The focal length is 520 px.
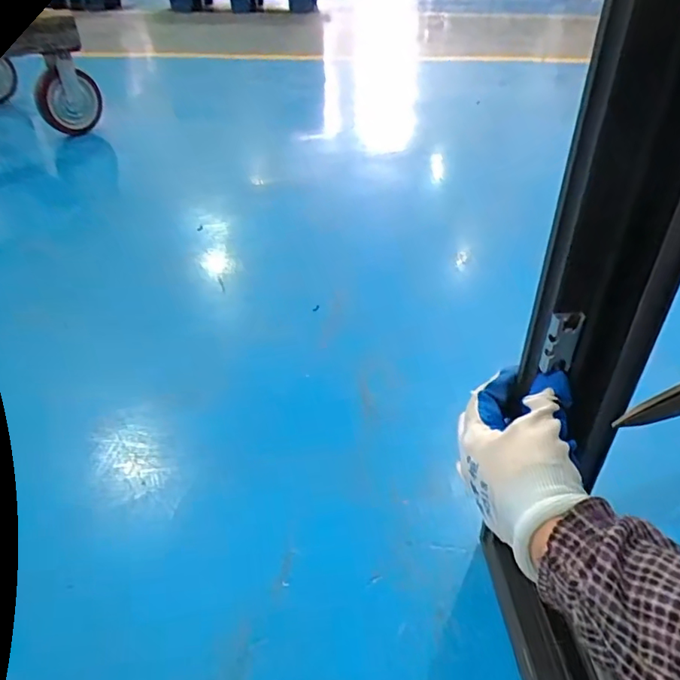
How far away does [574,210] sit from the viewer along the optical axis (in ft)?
0.998

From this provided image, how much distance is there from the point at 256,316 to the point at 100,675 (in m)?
1.365

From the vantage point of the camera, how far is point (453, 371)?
2077 mm

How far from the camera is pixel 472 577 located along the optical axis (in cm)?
50.4

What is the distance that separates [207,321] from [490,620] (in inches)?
53.89

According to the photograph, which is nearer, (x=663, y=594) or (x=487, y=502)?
(x=663, y=594)

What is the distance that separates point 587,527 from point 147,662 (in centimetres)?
37.2

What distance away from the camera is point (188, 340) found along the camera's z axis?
5.317 feet

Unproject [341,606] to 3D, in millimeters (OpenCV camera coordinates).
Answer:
(2, 247, 482)

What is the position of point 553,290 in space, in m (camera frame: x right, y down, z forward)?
(0.136, -0.031, 0.332)

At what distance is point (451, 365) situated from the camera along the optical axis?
2056 millimetres

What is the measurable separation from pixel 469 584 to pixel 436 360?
1.560 m

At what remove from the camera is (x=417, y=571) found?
0.514m

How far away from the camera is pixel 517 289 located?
211.7 centimetres

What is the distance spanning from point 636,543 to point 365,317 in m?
1.534

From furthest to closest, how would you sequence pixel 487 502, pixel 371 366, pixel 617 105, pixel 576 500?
1. pixel 371 366
2. pixel 487 502
3. pixel 576 500
4. pixel 617 105

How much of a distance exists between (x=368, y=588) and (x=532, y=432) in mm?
259

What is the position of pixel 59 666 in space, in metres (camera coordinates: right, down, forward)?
(-0.235, 0.274, 0.438)

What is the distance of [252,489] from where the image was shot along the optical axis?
603 millimetres

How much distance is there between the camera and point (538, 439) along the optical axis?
0.330 metres

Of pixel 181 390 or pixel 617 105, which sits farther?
pixel 181 390

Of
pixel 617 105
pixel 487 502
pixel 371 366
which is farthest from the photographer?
pixel 371 366

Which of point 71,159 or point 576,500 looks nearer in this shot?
point 576,500
